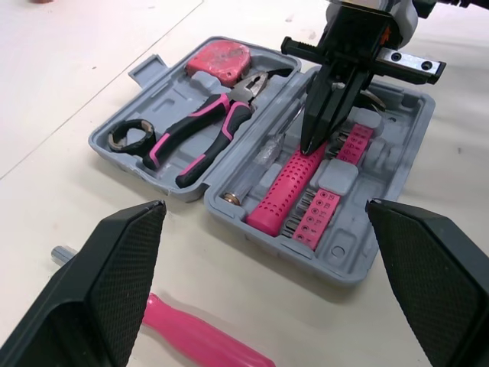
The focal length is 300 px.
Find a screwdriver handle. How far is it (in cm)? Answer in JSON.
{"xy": [200, 338], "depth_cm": 17.0}
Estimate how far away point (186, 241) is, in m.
0.222
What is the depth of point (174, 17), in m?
0.444
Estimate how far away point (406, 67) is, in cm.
19.7
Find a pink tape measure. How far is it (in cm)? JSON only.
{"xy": [219, 58], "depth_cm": 32.5}
